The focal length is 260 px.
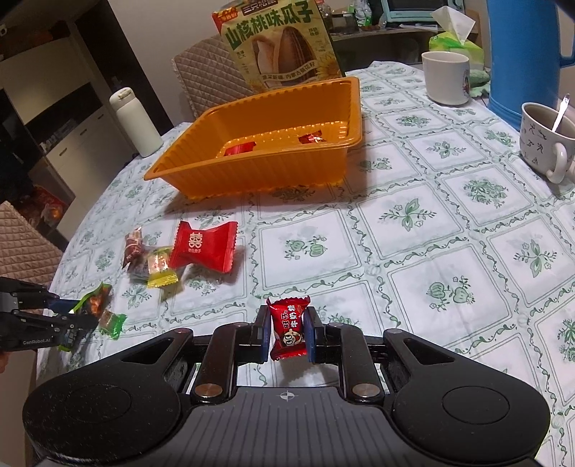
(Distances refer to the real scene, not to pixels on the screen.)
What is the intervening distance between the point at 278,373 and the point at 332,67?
0.484 meters

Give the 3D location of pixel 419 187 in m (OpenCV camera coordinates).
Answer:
(0.138, -0.064, 0.251)

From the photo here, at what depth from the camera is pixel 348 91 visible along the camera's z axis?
1.134 feet

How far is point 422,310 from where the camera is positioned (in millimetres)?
176

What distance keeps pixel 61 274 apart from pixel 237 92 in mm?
1037

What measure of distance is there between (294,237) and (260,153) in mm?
89

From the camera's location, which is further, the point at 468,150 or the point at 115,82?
the point at 115,82

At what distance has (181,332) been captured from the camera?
0.284ft

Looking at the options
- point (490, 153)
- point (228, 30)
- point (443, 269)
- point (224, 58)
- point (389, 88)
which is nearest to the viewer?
point (443, 269)

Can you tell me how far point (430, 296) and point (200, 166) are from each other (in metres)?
0.258

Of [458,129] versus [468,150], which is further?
[458,129]

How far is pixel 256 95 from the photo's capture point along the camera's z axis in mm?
397

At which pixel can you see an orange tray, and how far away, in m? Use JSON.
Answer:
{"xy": [251, 158], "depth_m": 0.256}

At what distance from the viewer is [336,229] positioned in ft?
0.823

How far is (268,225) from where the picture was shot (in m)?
0.280

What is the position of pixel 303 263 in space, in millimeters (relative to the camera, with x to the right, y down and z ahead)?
(15, 13, 237)

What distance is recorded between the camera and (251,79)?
0.461 metres

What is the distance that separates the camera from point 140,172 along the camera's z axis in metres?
0.522
